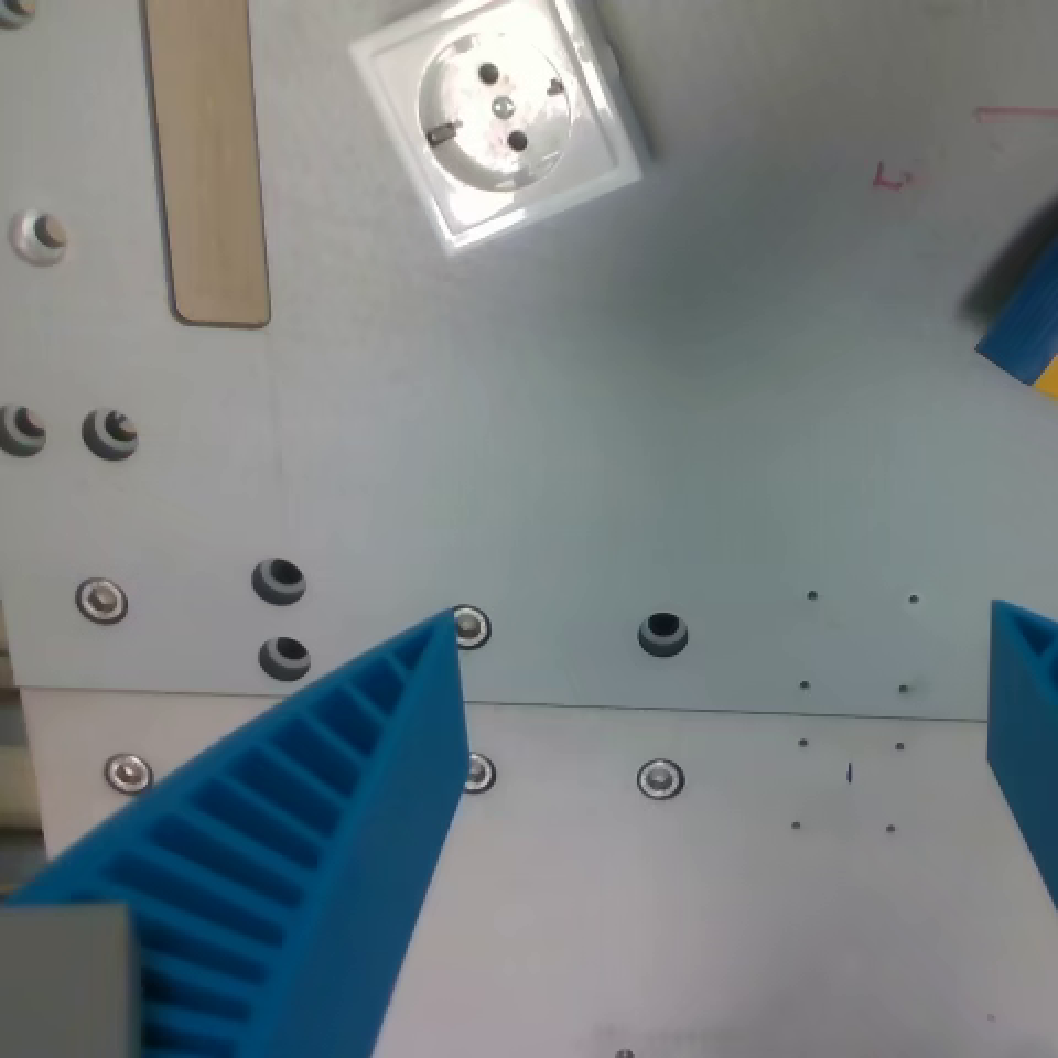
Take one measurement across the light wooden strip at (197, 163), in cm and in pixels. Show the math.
Physical span ≈ 3.8 cm
Edges: (159, 167), (257, 159)
Span in pixels = √((257 - 159)² + (167 - 159)²) = 98 px
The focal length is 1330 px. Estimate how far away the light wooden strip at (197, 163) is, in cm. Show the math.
Depth = focal length · physical span / span in pixels = 1330 · 3.8 / 98 = 51.6 cm
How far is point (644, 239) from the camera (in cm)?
53.0
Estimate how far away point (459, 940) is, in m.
0.691
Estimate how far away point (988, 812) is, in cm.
66.2
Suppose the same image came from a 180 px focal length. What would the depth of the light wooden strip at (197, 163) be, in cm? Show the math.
Depth = focal length · physical span / span in pixels = 180 · 3.8 / 98 = 7.0 cm
